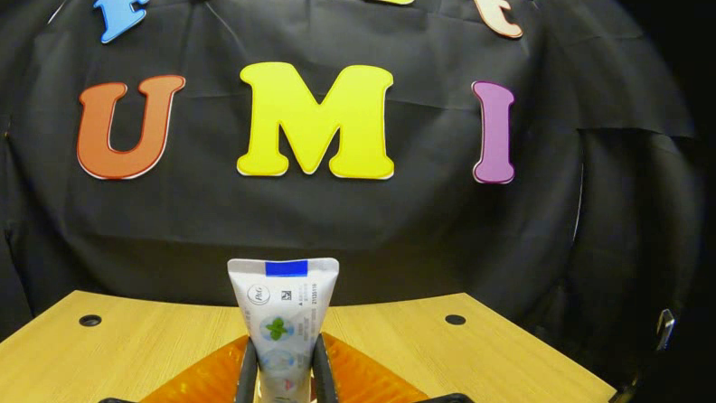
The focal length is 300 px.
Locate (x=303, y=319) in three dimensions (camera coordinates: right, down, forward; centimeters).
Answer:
(-2.2, 6.0, 11.7)

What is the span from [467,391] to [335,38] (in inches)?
33.13

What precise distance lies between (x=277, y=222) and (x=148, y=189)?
30.5 cm

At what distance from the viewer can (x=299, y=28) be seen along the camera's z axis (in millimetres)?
576

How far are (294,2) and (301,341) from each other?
80.7cm

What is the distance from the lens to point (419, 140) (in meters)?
0.650

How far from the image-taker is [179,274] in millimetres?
535

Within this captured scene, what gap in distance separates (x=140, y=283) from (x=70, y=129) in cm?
49.0

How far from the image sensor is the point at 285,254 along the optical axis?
59.6cm

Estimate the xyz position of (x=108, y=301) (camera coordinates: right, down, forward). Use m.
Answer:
(-0.543, 0.254, 0.429)

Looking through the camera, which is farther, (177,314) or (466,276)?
(466,276)

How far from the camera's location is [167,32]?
1.614 ft

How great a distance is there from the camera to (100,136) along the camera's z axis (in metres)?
0.460

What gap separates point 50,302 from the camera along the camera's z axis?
387 mm

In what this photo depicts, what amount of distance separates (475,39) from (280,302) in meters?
0.910

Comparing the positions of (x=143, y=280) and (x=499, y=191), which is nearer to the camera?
(x=143, y=280)

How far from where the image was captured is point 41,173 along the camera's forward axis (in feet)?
1.210

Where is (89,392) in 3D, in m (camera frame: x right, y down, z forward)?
(-0.344, 0.303, 0.172)

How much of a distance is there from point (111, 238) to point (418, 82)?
0.844m

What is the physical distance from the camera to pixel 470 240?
0.719m
